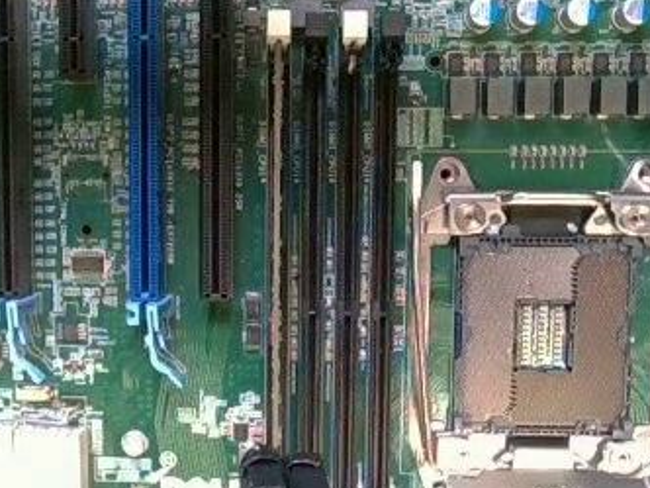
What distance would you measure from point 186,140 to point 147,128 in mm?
14

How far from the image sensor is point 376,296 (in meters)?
0.23

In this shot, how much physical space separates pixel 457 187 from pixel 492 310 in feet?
0.12

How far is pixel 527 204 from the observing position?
232mm

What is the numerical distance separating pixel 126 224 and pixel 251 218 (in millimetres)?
38

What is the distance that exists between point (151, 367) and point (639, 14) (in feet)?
0.56

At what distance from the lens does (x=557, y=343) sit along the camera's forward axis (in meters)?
0.23

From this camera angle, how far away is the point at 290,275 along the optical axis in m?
0.23

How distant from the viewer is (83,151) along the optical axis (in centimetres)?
22.5

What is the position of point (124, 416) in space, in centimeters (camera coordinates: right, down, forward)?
(-6.2, 5.3, 23.0)

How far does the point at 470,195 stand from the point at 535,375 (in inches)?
2.23

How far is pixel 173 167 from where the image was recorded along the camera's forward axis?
0.23m

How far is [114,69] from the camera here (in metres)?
0.22

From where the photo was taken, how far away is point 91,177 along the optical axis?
225 mm

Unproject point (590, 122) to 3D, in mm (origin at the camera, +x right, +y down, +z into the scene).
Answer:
(75, -35, 233)

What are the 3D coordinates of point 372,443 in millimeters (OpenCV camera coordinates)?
(14, 60, 233)

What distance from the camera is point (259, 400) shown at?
0.23 m

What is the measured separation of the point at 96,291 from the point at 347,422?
0.279 feet
